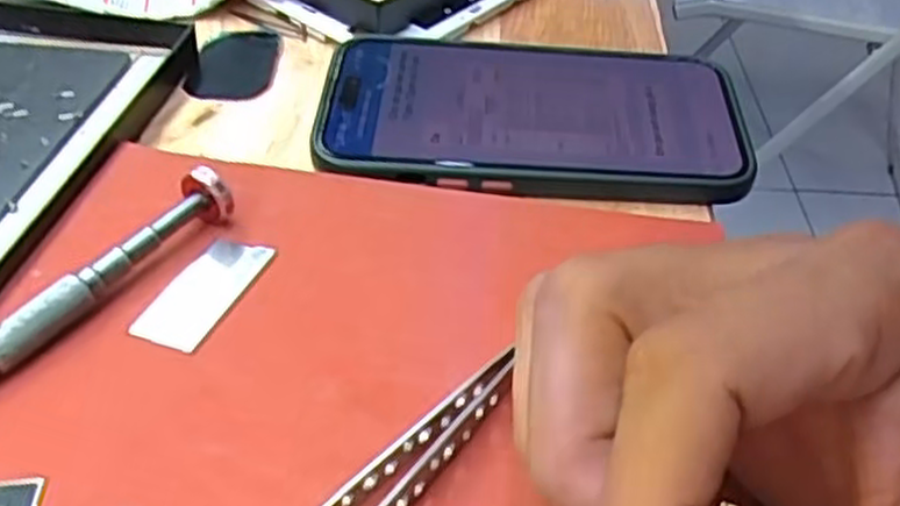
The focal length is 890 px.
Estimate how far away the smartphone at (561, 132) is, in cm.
31.5
